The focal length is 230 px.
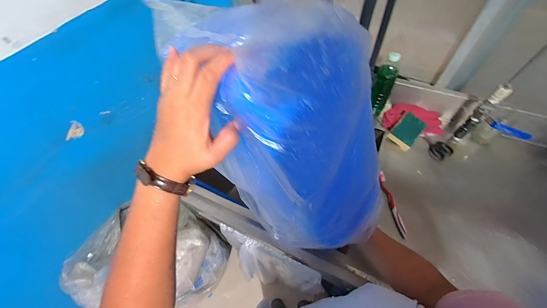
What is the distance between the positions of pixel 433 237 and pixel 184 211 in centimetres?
87.9

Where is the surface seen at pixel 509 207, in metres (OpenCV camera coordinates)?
(0.636, 0.145, 0.630)

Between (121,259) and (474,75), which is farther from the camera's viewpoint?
(474,75)

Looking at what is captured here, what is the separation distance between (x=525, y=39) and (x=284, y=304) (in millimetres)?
1430

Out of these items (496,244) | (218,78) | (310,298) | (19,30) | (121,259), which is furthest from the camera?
(310,298)

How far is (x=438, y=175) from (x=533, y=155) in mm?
311

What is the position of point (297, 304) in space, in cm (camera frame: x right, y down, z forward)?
(13.1, 81.8, 126.8)

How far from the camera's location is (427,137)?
753mm

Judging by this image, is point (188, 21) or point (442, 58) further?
point (442, 58)

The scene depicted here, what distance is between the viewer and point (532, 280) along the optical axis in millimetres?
536

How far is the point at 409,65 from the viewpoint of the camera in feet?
2.697

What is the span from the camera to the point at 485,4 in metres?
0.591

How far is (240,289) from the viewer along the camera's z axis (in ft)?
4.551

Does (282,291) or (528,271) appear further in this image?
(282,291)

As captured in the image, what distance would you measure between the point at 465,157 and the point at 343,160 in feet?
2.098

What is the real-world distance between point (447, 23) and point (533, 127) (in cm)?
40.8

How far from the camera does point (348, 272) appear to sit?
1.858 feet

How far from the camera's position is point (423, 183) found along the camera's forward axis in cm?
66.4

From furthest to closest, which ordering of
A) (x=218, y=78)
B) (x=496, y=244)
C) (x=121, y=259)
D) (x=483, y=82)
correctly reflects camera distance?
(x=483, y=82) → (x=496, y=244) → (x=121, y=259) → (x=218, y=78)

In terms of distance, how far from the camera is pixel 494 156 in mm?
694

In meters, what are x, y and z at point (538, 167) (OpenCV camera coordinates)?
(0.781, 0.039, 0.689)

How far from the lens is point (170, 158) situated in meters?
0.249

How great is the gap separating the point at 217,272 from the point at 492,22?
1.328 meters
